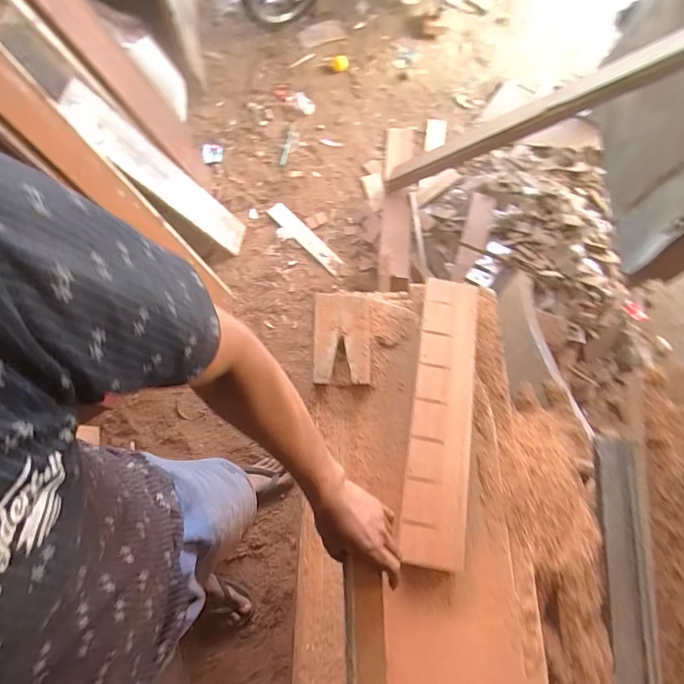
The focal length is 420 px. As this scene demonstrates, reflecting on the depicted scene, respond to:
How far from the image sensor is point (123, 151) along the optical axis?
1.281m

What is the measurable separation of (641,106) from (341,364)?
1422 mm

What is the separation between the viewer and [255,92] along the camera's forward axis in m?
2.105

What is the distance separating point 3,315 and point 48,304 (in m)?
0.020

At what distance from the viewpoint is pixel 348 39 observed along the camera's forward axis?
217.6cm

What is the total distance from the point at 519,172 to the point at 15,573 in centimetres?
214.5

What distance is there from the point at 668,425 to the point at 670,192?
2.835 ft

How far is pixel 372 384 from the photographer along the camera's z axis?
872mm

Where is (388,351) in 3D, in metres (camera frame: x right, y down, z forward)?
(0.099, 0.021, 0.898)

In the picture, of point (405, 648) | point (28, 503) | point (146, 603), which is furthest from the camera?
point (405, 648)

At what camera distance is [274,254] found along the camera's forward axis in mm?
1706

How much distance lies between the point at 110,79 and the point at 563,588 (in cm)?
178.8

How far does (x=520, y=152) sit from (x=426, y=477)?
1.756 metres

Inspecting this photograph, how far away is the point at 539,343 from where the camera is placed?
1.266m

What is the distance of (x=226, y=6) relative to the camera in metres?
2.242

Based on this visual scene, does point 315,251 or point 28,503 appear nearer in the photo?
point 28,503

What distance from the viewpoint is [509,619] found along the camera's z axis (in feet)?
2.365

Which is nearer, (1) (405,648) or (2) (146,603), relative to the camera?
(2) (146,603)

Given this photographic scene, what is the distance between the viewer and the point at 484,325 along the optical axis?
95.8cm

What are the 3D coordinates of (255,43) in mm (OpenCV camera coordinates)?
(-477, -1640, 2288)

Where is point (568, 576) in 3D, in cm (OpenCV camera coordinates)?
(42.6, 44.2, 78.4)

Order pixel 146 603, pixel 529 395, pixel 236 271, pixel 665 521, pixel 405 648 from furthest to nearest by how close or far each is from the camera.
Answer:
pixel 236 271 → pixel 529 395 → pixel 665 521 → pixel 405 648 → pixel 146 603

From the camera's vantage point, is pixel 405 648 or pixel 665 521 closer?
pixel 405 648
